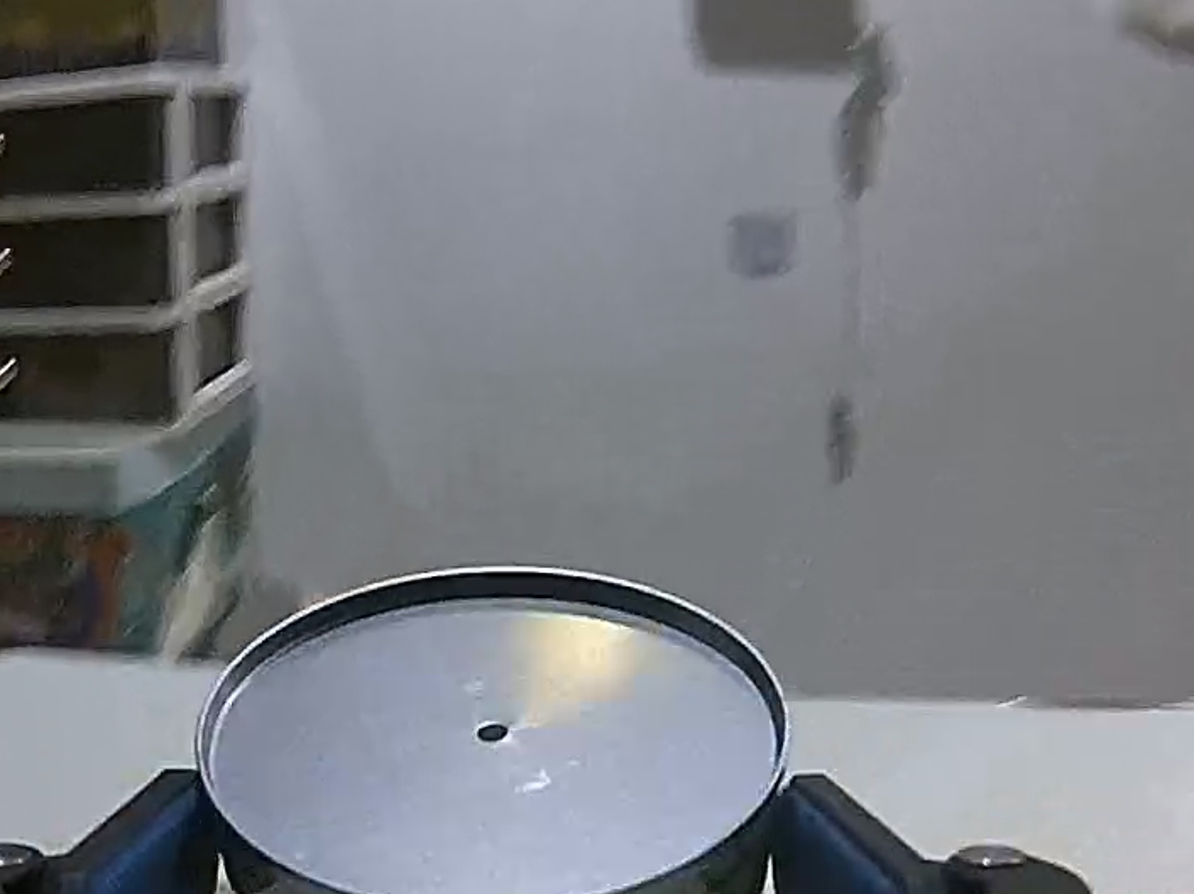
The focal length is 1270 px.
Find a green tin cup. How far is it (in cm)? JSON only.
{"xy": [494, 798], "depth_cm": 12.6}
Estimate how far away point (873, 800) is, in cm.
47.6
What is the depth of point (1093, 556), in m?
1.119
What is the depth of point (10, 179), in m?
0.923
